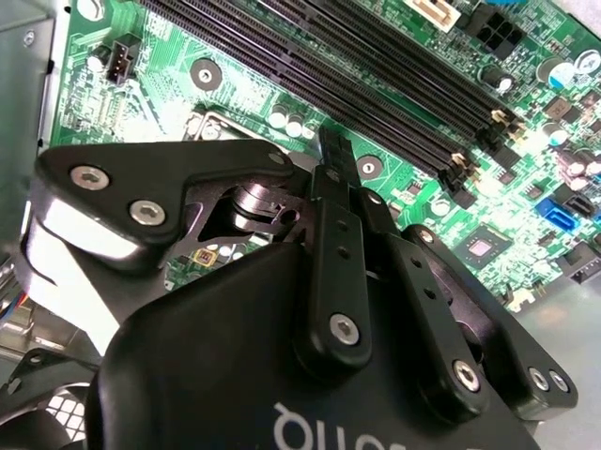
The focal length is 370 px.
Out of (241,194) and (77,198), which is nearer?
(77,198)

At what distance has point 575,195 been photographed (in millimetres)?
151

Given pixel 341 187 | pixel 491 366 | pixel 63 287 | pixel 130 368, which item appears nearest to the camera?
pixel 130 368

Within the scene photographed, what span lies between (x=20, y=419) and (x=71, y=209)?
0.481ft

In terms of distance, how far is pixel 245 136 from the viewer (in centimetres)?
15.3

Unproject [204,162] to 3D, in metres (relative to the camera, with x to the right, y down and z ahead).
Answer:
(-0.025, -0.016, 0.097)

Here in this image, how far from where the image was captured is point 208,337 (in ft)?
0.207

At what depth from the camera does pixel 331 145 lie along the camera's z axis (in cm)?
14.4

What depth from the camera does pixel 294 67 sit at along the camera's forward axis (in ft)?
0.432

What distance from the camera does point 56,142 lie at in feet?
0.530

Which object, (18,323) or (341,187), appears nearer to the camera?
(341,187)

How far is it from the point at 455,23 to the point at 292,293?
105 millimetres

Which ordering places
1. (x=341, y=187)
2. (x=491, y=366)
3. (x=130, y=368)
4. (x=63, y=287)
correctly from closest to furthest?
(x=130, y=368) → (x=63, y=287) → (x=491, y=366) → (x=341, y=187)

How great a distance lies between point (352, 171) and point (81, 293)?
0.101 m

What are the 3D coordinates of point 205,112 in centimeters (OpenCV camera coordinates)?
(-3.7, -4.4, 14.9)

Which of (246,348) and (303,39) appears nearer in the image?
(246,348)

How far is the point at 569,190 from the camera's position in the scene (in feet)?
0.502

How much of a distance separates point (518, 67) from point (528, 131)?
24 millimetres

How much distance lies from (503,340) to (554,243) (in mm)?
105

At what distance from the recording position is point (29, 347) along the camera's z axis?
7.59 inches

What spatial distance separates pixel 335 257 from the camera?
0.087 m

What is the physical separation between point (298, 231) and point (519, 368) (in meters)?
0.068

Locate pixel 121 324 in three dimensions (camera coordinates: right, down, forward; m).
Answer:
(-0.029, 0.017, 0.061)
